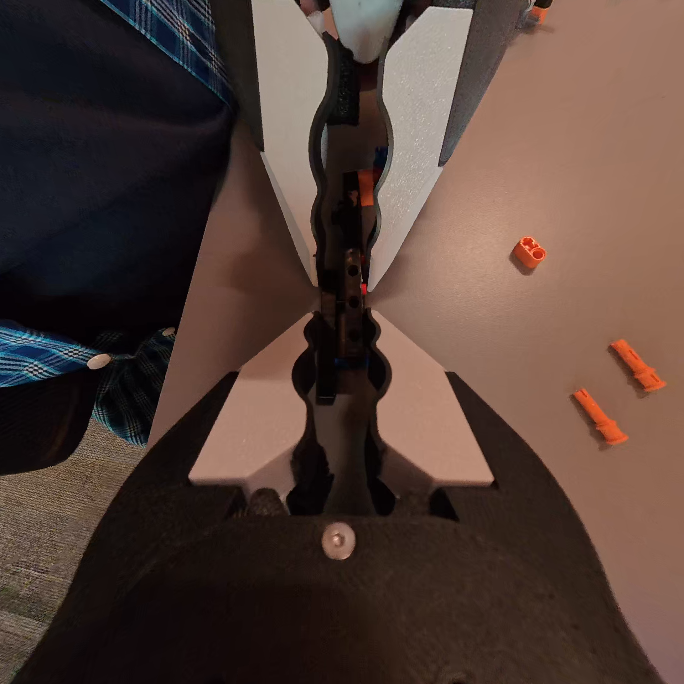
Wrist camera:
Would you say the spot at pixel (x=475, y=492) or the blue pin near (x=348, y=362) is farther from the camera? It's the blue pin near (x=348, y=362).
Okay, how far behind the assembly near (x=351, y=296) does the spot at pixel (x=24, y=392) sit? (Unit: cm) Just about 2.3 centimeters.
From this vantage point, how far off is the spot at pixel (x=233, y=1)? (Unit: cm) Approximately 9.0 centimeters.
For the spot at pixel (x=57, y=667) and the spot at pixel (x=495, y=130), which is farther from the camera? The spot at pixel (x=495, y=130) lies farther out.
